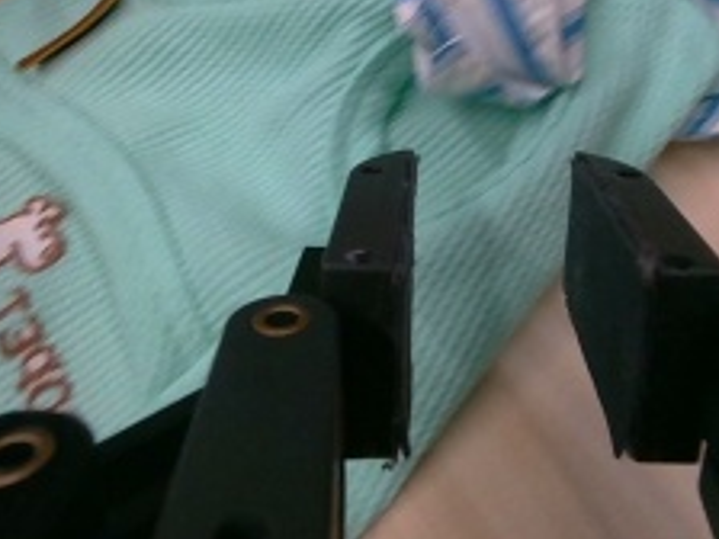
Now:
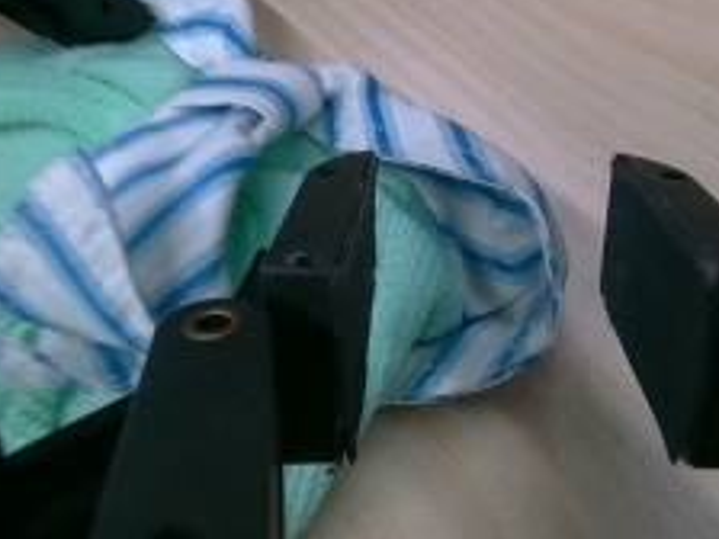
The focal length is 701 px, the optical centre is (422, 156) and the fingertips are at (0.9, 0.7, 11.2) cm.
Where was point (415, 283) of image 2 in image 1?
[692, 65]
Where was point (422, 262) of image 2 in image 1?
[702, 44]
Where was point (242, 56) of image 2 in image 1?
out of view
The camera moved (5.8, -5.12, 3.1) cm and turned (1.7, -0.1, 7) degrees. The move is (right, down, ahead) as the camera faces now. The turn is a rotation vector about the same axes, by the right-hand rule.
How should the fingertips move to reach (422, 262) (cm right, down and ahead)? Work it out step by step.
In image 1: (702, 44)
Lens distortion: small
With the camera's turn undone = (702, 44) rotated by (-1.7, 0.1, -7) degrees = (688, 32)
Shift in x = 688 - 422 = 266 px
Pixels from centre = 688 - 422 = 266 px
Depth = (focal length × move right - pixels from centre × move ahead) / shift = (701 × 5.8 - 266 × 3.1) / 266 = (4065.8 - 824.6) / 266 = 3241.2 / 266 = 12.2 cm
Right of the camera = (x - centre x) × depth / focal length = (422 - 422) × 12.2 / 701 = 0.0 cm
Down from the camera = (y - centre y) × depth / focal length = (262 - 156) × 12.2 / 701 = 1.8 cm
From the fingertips = (right, down, depth) - fingertips = (0.0, 1.8, 12.2) - (0.9, 0.7, 11.2) = (-0.9, 1.1, 1.0) cm
Between the fingers? maybe
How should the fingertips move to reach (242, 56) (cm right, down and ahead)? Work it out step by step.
In image 1: out of view, so can't triangulate
Depth by eye ≈ 16.1 cm
Right of the camera = (x - centre x) × depth / focal length = (242 - 422) × 16.1 / 701 = -4.1 cm
Down from the camera = (y - centre y) × depth / focal length = (56 - 156) × 16.1 / 701 = -2.3 cm
From the fingertips = (right, down, depth) - fingertips = (-4.1, -2.3, 16.1) - (0.9, 0.7, 11.2) = (-5.0, -3.0, 4.9) cm
Between the fingers? no
